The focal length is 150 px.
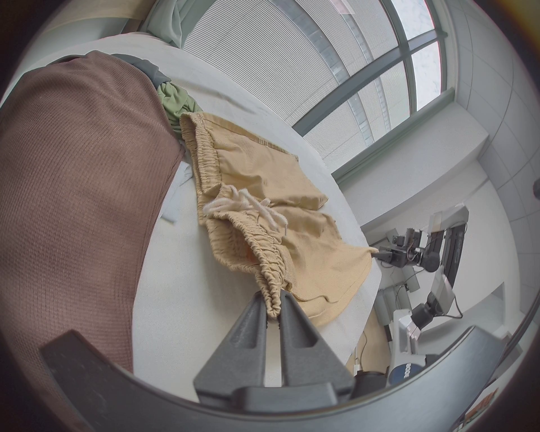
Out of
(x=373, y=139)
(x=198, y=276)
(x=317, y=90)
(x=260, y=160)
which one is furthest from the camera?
(x=373, y=139)

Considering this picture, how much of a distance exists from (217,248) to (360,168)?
2264mm

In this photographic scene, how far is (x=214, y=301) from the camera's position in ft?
0.398

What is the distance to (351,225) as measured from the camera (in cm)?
79.1

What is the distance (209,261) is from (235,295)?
4.6 cm

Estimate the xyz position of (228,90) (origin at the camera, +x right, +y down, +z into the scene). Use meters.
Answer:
(-0.172, -0.531, 0.483)

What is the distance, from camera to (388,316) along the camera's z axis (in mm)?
1586

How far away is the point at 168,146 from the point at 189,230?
0.103m

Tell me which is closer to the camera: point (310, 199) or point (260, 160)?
point (260, 160)

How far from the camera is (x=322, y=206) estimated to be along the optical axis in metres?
0.500

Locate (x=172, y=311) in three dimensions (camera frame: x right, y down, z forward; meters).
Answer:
(-0.079, 0.078, 0.092)

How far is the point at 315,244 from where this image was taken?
0.990 feet

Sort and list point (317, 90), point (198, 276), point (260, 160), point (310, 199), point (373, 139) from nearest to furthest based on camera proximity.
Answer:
point (198, 276) → point (260, 160) → point (310, 199) → point (317, 90) → point (373, 139)

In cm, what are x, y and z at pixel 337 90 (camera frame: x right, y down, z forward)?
(65.5, -122.0, 105.1)

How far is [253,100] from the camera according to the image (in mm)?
707

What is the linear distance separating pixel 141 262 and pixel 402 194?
2.329 meters

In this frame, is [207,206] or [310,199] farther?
[310,199]

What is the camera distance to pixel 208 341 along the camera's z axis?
9.6 centimetres

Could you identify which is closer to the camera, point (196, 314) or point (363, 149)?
point (196, 314)

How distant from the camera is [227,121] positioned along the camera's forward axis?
0.256 m

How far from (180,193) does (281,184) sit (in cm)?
21.9

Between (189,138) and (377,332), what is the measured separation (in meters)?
2.783

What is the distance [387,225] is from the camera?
2023 millimetres
